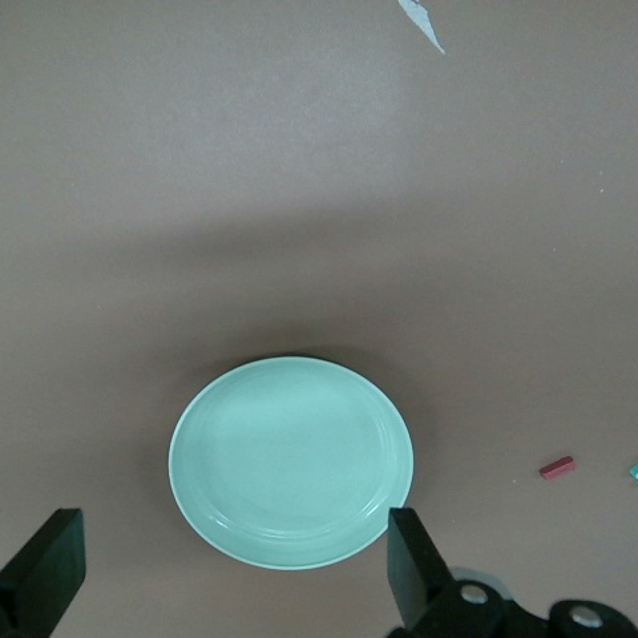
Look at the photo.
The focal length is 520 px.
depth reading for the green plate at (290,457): 0.436 metres
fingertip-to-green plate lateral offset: 0.027 metres to the right
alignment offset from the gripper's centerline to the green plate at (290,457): 0.027 metres to the right and 0.074 metres down
